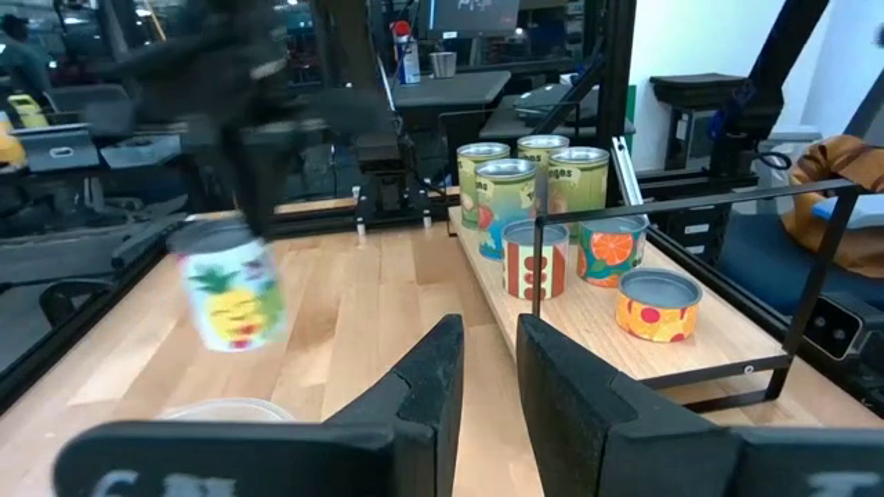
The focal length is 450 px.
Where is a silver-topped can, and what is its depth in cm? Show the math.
Position in the image: (504, 177)
Endpoints: (478, 209), (535, 209)
Span in the image = 535 - 478 = 57 px
Actual span: about 6.0 cm
Depth = focal length * actual span / span in the image = 450 * 6.0 / 57 = 47.4 cm
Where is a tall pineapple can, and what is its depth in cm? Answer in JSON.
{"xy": [477, 152], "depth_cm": 56.1}
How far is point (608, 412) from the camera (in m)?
0.062
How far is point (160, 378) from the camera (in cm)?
42.5
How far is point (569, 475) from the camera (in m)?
0.071
